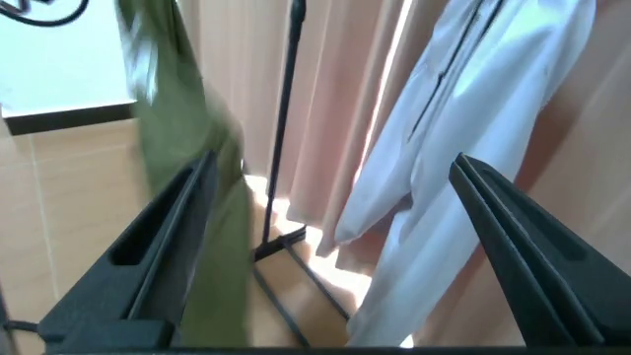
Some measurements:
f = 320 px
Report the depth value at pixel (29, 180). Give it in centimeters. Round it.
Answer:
129 cm
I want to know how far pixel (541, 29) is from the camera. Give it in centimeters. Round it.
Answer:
25 cm
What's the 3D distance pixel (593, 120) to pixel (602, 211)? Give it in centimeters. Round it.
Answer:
14 cm
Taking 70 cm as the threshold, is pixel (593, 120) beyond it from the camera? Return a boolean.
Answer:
false
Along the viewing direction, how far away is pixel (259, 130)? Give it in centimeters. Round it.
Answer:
116 cm
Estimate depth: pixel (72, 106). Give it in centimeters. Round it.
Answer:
164 cm
